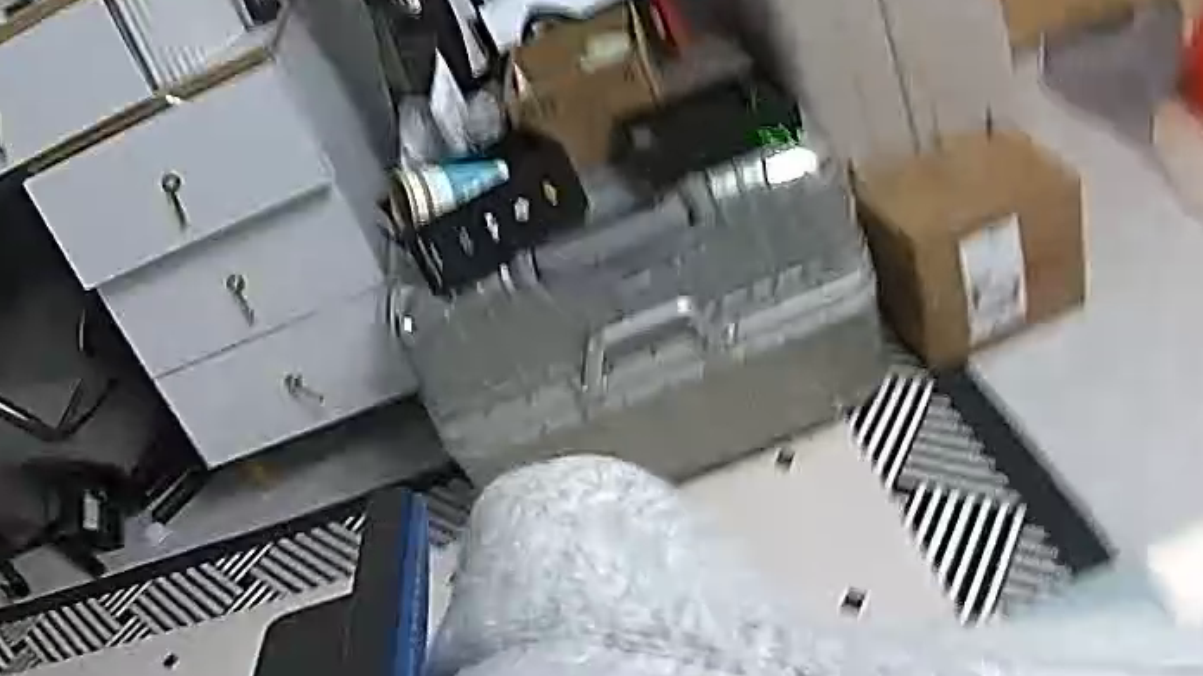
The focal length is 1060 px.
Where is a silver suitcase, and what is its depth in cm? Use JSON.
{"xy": [647, 306], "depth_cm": 107.1}
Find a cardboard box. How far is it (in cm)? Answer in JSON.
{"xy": [967, 246], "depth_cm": 102.0}
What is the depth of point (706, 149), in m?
1.04
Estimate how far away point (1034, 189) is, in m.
1.02
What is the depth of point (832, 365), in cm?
111.0
